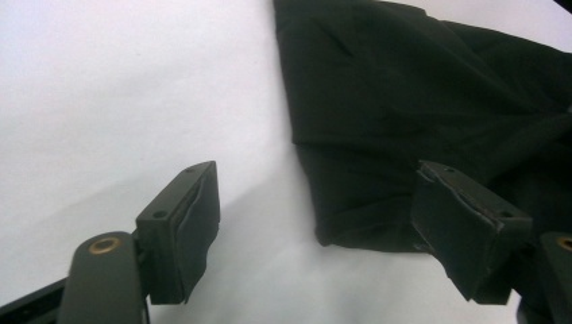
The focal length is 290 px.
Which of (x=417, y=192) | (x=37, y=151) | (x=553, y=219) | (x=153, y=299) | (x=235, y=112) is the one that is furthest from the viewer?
(x=553, y=219)

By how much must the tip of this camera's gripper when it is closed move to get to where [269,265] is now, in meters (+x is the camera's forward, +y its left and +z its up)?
(0.009, 0.017, -0.036)

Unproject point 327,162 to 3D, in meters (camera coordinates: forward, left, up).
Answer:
(0.142, -0.020, 0.000)

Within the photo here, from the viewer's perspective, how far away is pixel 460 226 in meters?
0.075

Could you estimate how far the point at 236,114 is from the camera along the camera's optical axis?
0.500 ft

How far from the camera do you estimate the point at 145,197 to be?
0.120m

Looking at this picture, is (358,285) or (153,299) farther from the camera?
(358,285)

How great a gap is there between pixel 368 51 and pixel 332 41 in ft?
0.089

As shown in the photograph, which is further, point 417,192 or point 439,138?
point 439,138

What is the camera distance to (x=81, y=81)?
0.444 feet

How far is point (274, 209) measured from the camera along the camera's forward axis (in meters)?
0.134

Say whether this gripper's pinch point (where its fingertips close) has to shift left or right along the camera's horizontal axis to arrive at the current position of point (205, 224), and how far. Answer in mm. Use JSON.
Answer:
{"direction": "left", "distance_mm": 33}

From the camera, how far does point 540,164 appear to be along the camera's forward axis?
0.626ft

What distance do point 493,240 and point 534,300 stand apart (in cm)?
1.3

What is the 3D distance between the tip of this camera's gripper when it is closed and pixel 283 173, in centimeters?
3.3

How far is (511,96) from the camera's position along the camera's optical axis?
0.213 meters

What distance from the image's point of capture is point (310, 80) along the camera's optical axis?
17.1 centimetres

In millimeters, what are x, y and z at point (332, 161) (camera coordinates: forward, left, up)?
(144, -23, 0)

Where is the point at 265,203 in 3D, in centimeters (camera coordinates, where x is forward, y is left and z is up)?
(13.5, 1.0, -1.9)

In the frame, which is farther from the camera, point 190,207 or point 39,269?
point 39,269

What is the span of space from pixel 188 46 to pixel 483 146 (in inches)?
7.48

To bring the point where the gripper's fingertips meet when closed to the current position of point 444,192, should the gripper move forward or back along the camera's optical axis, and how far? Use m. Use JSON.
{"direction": "back", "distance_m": 0.032}

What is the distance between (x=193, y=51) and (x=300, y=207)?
0.104 m

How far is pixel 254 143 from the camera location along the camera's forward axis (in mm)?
147

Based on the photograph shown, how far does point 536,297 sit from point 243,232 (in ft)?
0.314

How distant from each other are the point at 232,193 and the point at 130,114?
2.39 inches

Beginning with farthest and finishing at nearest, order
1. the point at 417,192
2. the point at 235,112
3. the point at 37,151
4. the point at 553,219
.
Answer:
the point at 553,219, the point at 235,112, the point at 37,151, the point at 417,192
